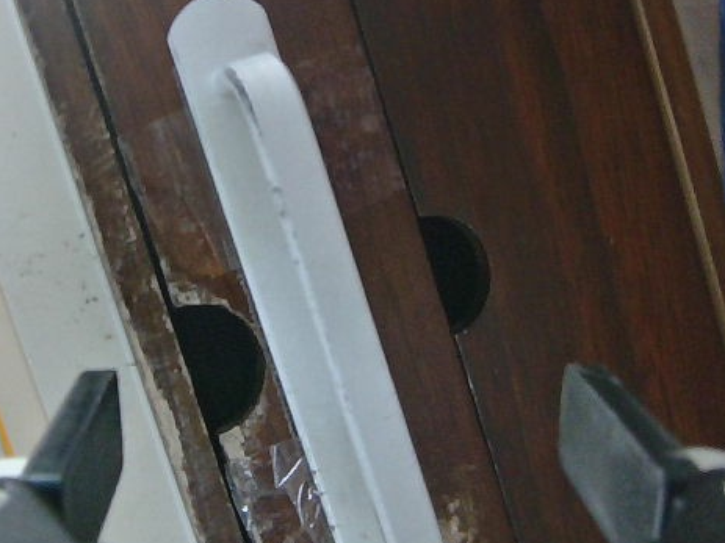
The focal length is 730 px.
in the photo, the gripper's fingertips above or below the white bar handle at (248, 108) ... Below.
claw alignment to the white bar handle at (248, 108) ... Left: 0.021 m, then up: 0.053 m.
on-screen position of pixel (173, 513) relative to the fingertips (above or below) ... Below.
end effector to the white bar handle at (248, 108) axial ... 0.030 m.
